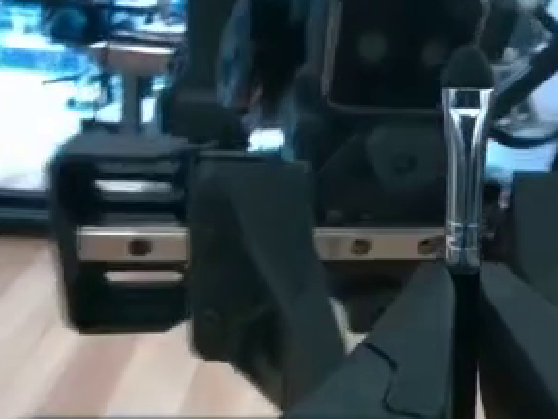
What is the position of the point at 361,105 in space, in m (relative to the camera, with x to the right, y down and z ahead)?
(0.024, -0.029, 0.176)

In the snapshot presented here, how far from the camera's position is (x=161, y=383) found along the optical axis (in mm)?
429

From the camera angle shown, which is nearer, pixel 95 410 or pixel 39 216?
pixel 95 410

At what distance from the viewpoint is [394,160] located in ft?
0.593

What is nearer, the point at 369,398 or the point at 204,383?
the point at 369,398

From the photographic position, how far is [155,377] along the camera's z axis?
0.436 meters

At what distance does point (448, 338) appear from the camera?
75mm

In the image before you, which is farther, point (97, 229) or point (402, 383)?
point (97, 229)

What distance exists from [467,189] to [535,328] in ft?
0.097

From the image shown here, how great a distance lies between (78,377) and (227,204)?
327 millimetres

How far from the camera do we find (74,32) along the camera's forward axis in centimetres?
427.6

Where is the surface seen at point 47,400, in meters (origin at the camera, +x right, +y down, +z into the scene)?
(-0.135, 0.114, 0.414)

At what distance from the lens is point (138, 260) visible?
0.616 feet

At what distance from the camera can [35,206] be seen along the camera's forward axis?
2.226 feet

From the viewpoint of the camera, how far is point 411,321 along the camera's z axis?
8.0cm

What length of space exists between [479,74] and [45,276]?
1.731ft

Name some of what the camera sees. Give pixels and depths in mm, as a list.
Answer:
- makeup brush (462, 181): 98 mm

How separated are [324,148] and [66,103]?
13.824ft
